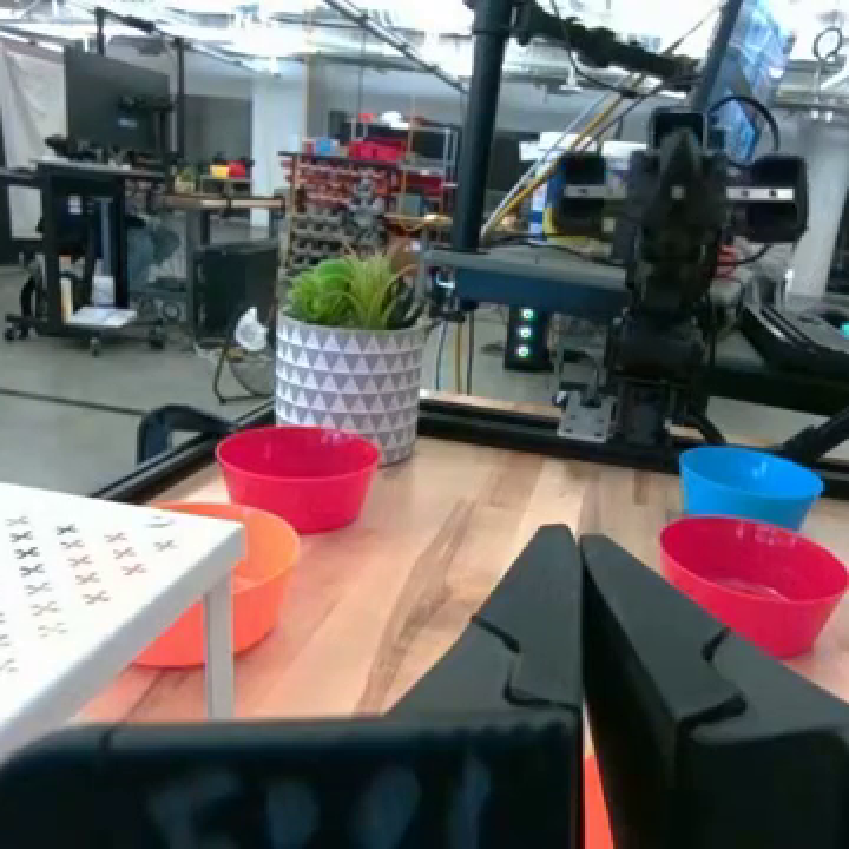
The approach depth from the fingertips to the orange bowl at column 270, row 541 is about 36.4 cm.
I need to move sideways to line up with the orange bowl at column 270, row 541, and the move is 17.8 cm left.
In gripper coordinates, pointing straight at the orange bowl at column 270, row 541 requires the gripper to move down.
